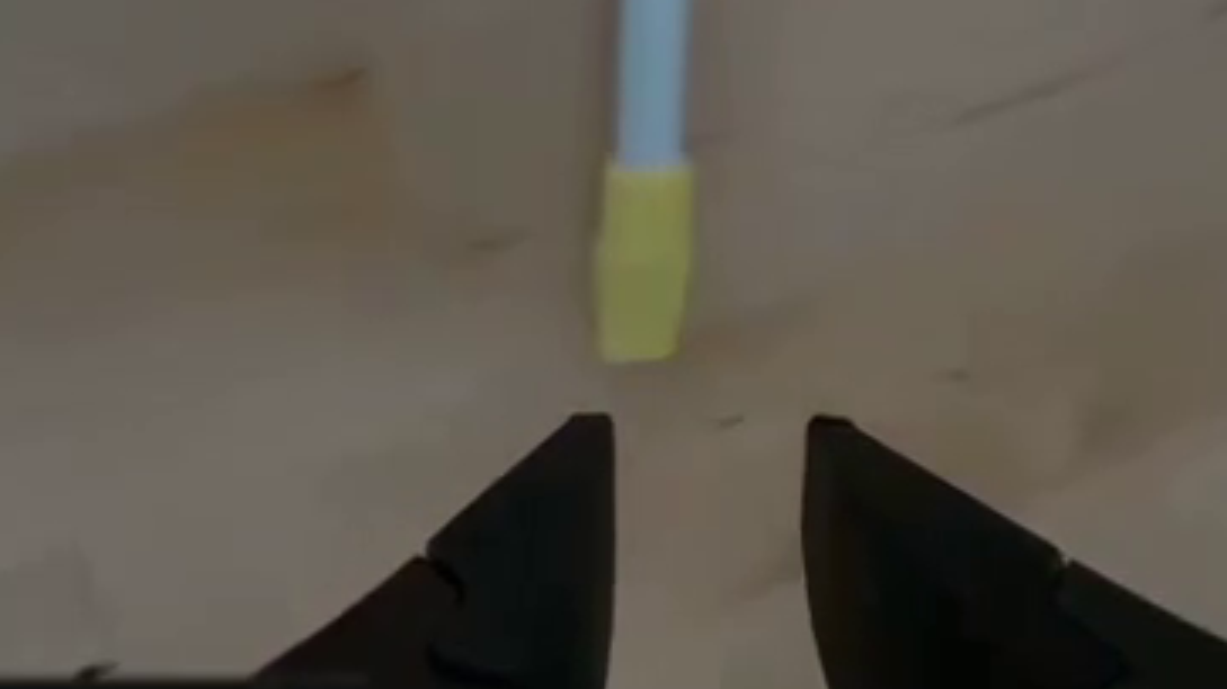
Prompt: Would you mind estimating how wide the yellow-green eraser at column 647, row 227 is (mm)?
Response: Best guess: 12 millimetres.

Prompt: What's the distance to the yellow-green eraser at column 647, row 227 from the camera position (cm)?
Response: Looks like 14 centimetres.

